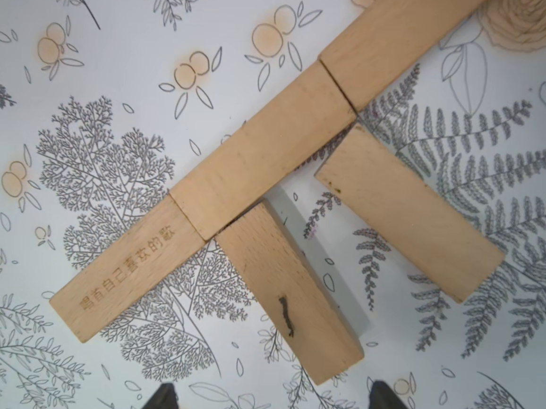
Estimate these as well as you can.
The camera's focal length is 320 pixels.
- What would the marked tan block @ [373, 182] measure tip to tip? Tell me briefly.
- End to end, the marked tan block @ [373, 182] spans about 0.074 m.
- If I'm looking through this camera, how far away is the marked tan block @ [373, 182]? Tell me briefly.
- Along the camera's viewing axis, the marked tan block @ [373, 182] is 0.120 m out.
